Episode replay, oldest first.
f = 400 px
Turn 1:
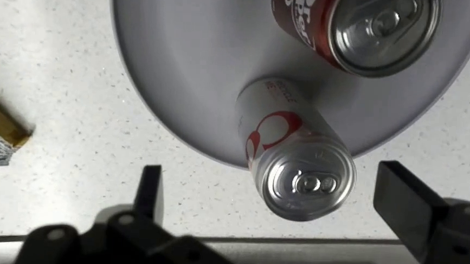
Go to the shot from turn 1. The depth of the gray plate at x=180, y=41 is 28 centimeters.
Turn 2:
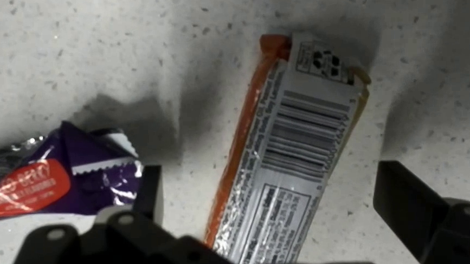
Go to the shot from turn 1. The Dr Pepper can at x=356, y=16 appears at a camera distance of 19 centimeters.
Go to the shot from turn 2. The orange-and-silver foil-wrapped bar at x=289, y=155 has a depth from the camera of 15 centimeters.
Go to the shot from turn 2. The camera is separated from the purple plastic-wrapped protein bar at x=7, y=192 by 15 centimeters.
